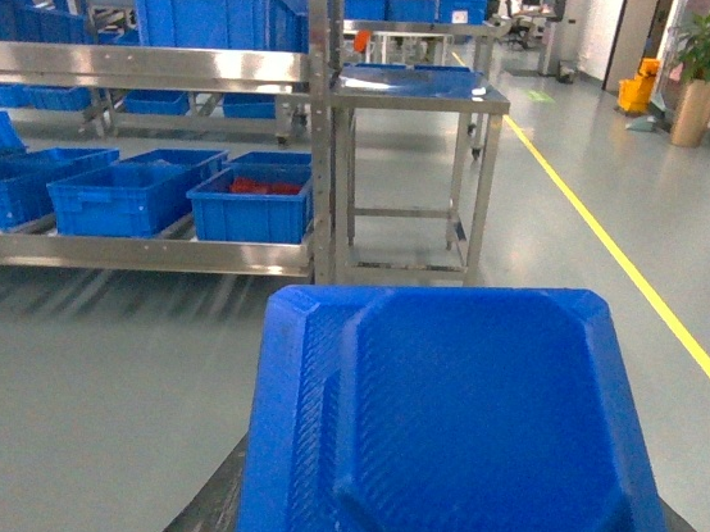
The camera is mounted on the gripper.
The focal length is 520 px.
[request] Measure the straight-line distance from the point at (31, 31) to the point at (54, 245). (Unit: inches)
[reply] Close to 30.1 inches.
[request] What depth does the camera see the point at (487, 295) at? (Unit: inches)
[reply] Depth: 2.7 inches.
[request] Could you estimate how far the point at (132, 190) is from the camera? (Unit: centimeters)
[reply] About 163.0 centimeters.
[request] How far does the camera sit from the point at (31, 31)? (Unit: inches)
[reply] The camera is 72.1 inches from the point at (31, 31).
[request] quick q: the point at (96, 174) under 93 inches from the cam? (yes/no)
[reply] Yes
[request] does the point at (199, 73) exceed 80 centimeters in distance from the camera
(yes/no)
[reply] Yes
